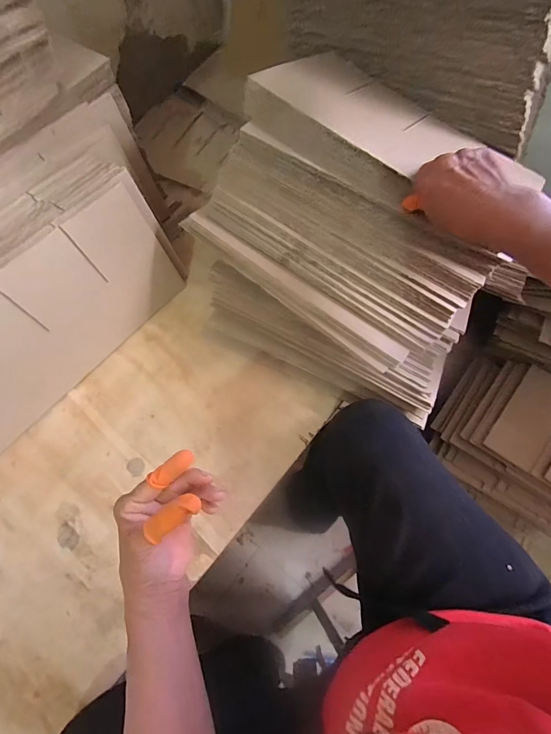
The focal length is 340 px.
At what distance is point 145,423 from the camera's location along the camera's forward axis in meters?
0.545

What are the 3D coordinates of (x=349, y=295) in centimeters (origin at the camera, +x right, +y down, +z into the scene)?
(9.7, -9.3, 45.1)

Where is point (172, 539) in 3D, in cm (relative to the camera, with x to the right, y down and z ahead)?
(-10.3, 17.2, 34.2)

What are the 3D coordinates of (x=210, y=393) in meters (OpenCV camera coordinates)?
(-0.107, 0.044, 0.563)

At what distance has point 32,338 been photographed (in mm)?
491

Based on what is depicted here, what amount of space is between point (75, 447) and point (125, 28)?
0.750 meters

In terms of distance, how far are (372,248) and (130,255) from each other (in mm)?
361

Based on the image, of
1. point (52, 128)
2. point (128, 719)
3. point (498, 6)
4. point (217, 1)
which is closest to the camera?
point (128, 719)

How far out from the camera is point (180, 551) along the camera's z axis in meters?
0.350

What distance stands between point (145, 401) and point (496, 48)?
2.160ft

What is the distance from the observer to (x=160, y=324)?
60.9 cm

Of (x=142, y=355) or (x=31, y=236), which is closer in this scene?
(x=31, y=236)

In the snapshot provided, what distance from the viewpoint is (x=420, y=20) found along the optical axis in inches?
16.78

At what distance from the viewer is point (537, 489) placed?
646 millimetres

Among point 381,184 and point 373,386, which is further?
point 373,386

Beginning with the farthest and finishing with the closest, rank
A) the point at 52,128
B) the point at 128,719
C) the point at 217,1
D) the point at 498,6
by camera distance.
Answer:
the point at 217,1, the point at 52,128, the point at 498,6, the point at 128,719

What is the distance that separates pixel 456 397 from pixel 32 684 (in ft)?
2.712

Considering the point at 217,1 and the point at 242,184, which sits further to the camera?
the point at 217,1

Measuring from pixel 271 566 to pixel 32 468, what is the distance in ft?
1.724

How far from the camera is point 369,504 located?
1.434 ft

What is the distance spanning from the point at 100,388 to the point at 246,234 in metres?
0.347

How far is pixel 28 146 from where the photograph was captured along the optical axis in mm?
465

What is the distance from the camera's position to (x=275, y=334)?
528 millimetres
